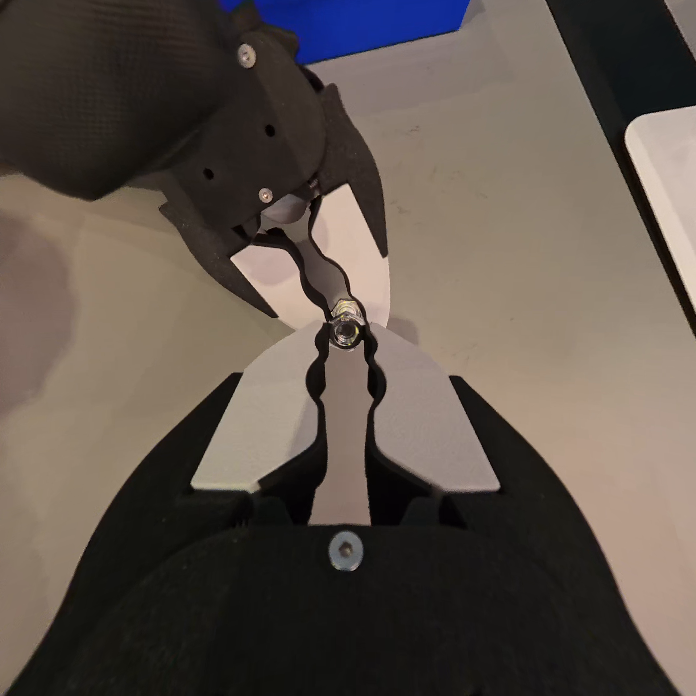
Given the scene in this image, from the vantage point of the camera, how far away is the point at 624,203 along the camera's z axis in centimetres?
26.4

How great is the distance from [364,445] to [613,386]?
20.6 cm

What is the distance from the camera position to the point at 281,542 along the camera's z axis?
5.0 cm

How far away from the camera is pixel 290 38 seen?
0.100 metres

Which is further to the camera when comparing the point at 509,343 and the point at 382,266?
the point at 509,343

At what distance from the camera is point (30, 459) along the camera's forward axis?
0.230 m

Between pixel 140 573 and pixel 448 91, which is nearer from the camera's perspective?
pixel 140 573

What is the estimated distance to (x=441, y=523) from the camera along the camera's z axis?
0.206 ft

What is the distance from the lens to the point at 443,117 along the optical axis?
0.283 meters

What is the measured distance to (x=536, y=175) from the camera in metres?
0.270

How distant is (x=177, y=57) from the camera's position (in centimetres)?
4.5

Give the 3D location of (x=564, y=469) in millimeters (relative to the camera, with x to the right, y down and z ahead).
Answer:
(166, 93, 223)

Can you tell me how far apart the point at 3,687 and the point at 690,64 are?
0.780 metres

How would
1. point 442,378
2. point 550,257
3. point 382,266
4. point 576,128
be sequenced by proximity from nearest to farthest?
point 442,378
point 382,266
point 550,257
point 576,128

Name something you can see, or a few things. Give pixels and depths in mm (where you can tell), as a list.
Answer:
- nut [343, 306]
- white plate [666, 188]: 261 mm
- bench [489, 263]: 255 mm
- blue bin [369, 30]: 281 mm
- bolt [344, 333]: 138 mm

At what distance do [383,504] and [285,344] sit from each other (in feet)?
0.558

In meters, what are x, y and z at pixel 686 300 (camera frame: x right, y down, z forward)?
(0.286, -0.040, 0.247)

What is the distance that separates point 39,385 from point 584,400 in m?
0.443
